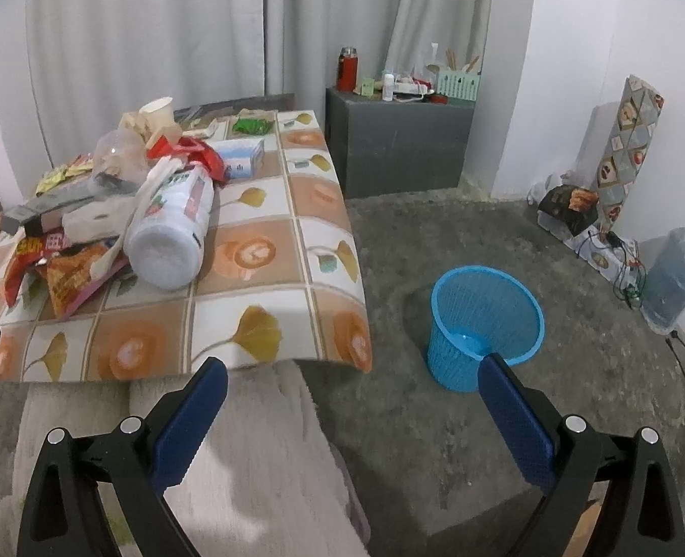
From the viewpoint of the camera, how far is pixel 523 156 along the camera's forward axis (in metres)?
1.16

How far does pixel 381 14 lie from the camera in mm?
972

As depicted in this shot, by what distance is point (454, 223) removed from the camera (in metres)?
1.15

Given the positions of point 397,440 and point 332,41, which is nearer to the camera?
point 397,440

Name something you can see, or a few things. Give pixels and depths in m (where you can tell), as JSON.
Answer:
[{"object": "blue mesh bin", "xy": [483, 324]}, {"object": "water jug", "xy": [677, 274]}, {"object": "bottle", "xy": [172, 234], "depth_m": 0.203}, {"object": "grey cabinet", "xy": [400, 143], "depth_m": 1.108}, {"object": "tissue box", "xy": [241, 158], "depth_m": 0.369}]

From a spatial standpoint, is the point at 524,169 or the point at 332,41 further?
the point at 524,169

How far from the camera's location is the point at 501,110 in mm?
1057

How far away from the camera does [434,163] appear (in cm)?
121.7

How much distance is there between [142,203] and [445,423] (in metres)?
0.69

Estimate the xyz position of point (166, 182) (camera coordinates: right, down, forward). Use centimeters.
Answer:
(-17.0, -9.2, 25.5)

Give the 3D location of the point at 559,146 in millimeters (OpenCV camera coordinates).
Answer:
(1060, -645, 1146)

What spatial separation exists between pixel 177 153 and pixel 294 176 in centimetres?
16.0

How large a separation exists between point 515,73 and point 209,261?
130.8 centimetres

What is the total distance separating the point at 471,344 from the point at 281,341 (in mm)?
679

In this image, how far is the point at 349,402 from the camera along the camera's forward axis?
0.66m

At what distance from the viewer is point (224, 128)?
1.781ft

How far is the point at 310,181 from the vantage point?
1.263 ft
